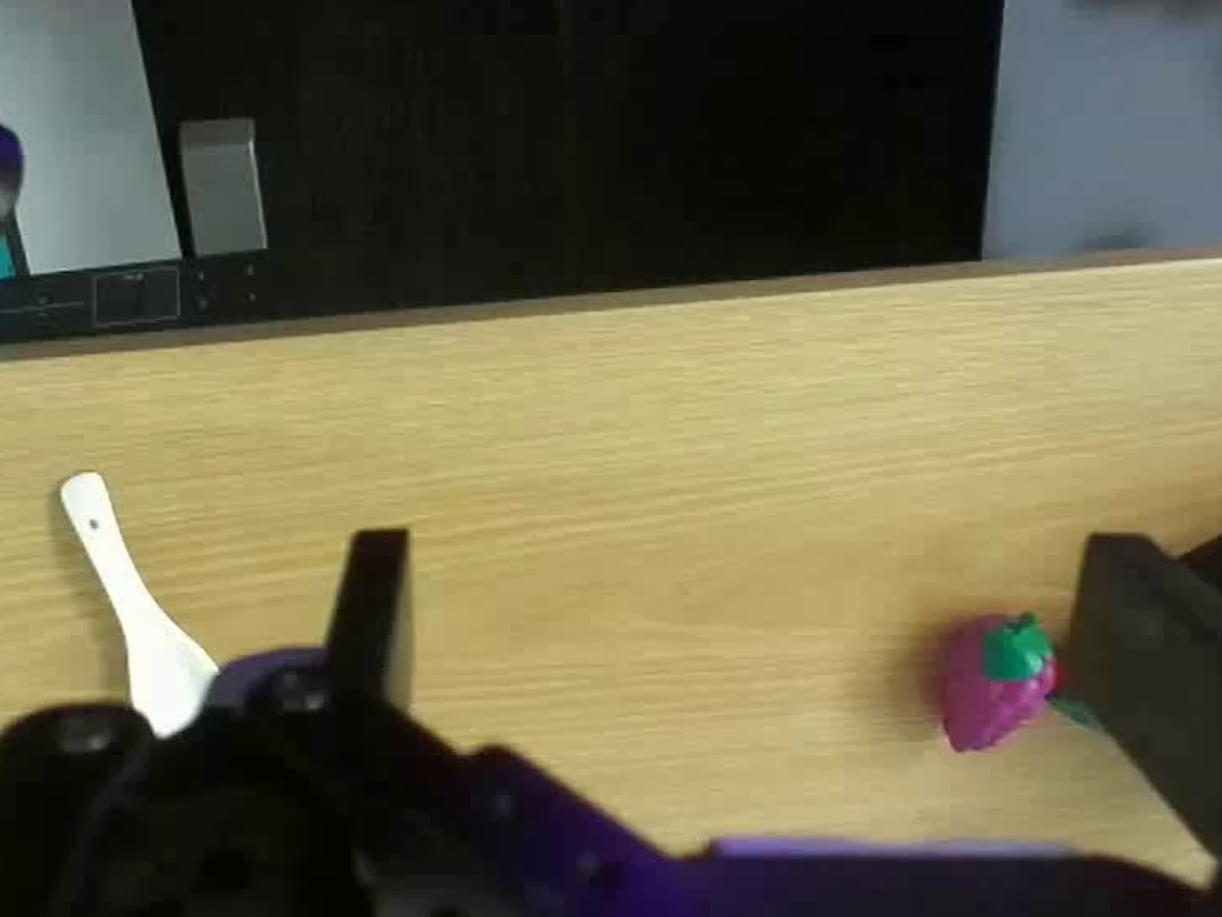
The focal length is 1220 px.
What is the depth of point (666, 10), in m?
1.260
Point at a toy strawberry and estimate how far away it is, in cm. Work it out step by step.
Pixel: (1001, 661)
Edge pixels: (999, 616), (999, 741)
Size in the image = 741 - 616 = 125 px
Physical size: about 6.0 cm
Distance = focal length * physical size / size in the image = 1220 * 6.0 / 125 = 58.6 cm
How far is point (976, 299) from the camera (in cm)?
53.4
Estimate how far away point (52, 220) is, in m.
1.160
